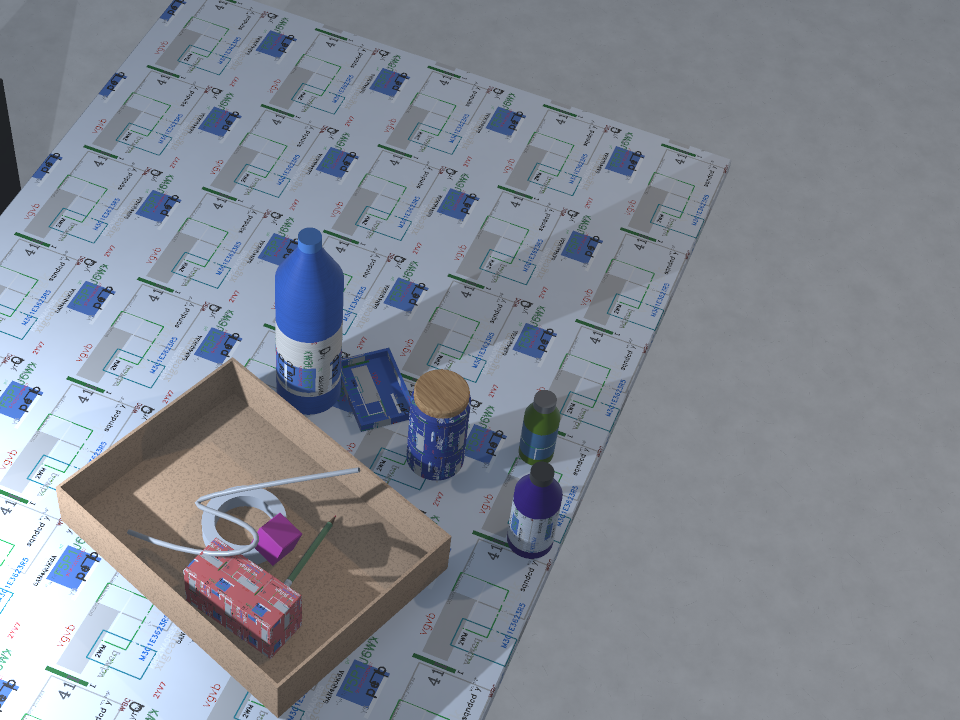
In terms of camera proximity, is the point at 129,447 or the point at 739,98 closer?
the point at 129,447

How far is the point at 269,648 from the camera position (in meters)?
2.20

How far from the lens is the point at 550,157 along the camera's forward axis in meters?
2.81

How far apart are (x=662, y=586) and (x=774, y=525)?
27.3 centimetres

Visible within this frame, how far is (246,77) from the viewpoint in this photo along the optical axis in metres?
2.87

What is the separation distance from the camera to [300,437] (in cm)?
240.3

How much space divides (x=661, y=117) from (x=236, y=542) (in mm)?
2170

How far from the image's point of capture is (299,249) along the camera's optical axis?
7.393 ft

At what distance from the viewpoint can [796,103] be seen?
4.27m

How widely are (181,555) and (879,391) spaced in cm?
188.4

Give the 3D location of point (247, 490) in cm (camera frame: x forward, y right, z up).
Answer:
(226.1, -29.0, -16.3)

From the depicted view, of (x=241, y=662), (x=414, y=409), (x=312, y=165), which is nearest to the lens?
(x=241, y=662)

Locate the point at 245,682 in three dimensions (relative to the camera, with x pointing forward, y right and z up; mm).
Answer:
(2184, -283, -389)

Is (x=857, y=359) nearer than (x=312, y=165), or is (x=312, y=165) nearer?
(x=312, y=165)

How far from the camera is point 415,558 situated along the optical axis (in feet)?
7.64

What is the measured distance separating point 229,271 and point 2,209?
118.9cm

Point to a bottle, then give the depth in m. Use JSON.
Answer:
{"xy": [535, 512], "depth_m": 2.263}

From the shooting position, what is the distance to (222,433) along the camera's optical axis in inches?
95.57
